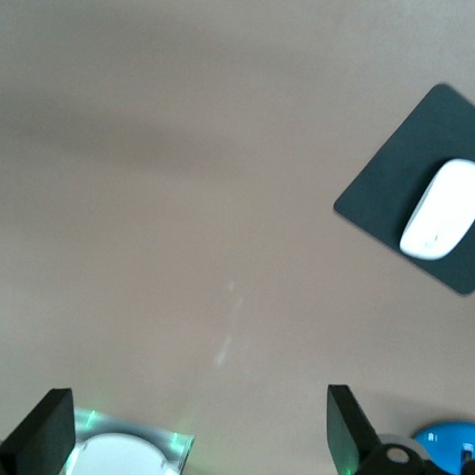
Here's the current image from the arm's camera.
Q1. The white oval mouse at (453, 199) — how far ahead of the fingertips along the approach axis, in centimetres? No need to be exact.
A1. Approx. 26 cm.

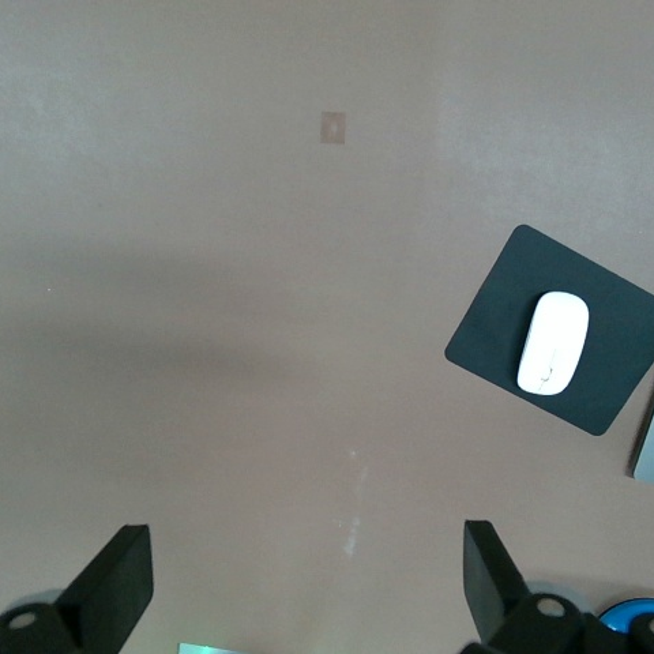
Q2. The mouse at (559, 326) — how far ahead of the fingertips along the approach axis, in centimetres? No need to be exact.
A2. Approx. 38 cm.

